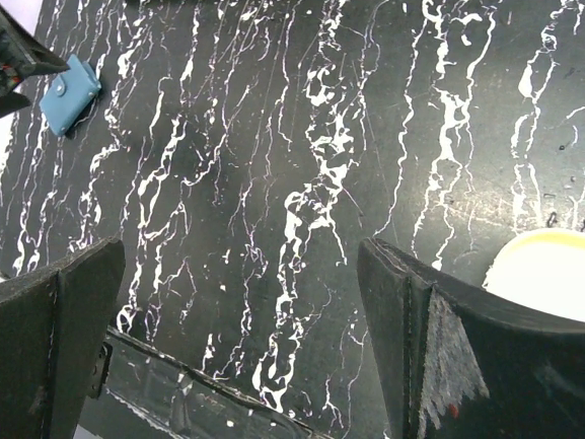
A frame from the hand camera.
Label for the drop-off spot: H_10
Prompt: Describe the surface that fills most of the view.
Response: Black with white marble-like veins

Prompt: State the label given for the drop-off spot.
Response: The drop-off spot is labelled H_10.

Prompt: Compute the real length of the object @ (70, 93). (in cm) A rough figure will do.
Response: 11

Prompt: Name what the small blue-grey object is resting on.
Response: The black, white-veined surface

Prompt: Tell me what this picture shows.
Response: A dark gripper is above a black, white-veined surface, with a small blue-grey object at the upper left and part of a pale, rounded object with a yellowish rim at the right.

